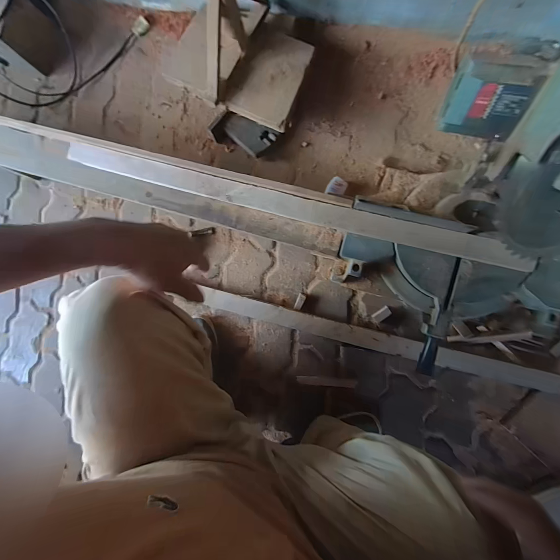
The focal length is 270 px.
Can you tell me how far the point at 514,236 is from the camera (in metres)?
0.38

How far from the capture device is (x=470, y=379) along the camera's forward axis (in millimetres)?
614

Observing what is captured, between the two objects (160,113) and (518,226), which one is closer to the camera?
(518,226)

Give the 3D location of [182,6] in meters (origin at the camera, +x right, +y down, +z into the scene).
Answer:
(-0.259, -0.723, 0.705)

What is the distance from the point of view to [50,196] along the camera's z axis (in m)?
0.76

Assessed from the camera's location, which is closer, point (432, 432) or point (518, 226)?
point (518, 226)

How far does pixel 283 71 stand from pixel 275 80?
1.02 inches

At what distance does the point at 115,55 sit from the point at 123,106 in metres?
0.15

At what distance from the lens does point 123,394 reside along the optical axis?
1.037ft

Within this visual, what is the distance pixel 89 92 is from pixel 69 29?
152mm

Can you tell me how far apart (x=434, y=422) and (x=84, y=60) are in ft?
4.30

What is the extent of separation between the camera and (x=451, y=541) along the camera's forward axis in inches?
9.99

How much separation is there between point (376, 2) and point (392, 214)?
0.48 meters

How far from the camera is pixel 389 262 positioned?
21.95 inches

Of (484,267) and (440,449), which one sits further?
(440,449)

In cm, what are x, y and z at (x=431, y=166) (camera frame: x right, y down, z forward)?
(35.7, -26.7, 62.9)

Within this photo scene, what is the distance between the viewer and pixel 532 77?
0.38 m

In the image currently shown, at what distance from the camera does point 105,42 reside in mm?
742

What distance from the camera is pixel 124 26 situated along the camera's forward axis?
73.5 centimetres

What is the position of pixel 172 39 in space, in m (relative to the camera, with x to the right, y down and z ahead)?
(-0.295, -0.656, 0.728)

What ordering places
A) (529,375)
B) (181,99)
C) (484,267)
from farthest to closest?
1. (181,99)
2. (529,375)
3. (484,267)

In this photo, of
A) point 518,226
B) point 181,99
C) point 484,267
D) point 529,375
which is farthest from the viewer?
point 181,99

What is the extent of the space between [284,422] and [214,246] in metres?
0.48
